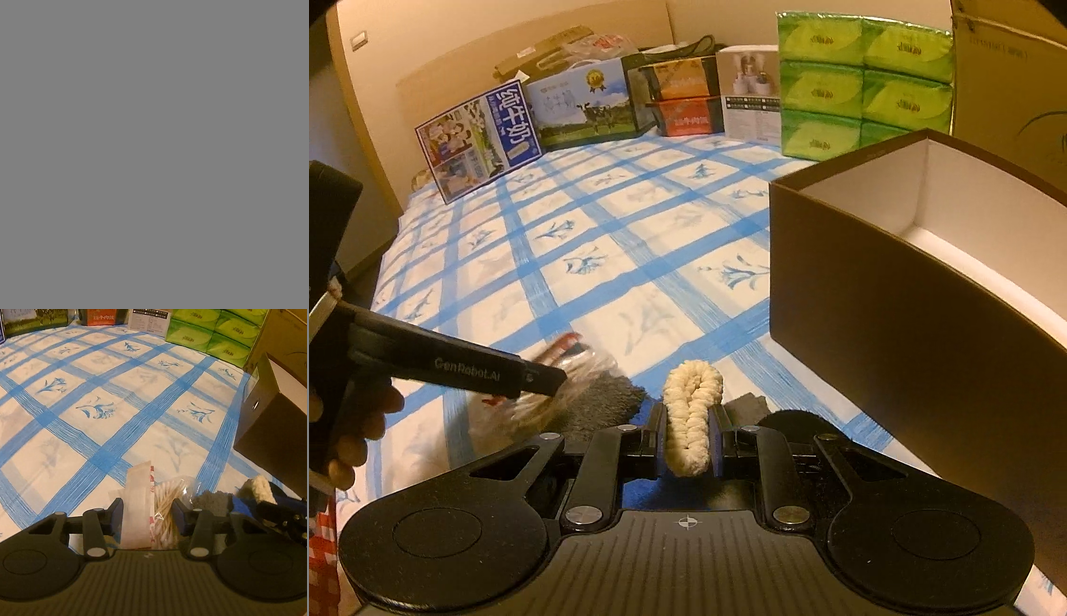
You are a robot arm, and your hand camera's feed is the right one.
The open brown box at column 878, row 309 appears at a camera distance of 6 inches.
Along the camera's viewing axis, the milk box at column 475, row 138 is 25 inches out.
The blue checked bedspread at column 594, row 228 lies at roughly 16 inches from the camera.
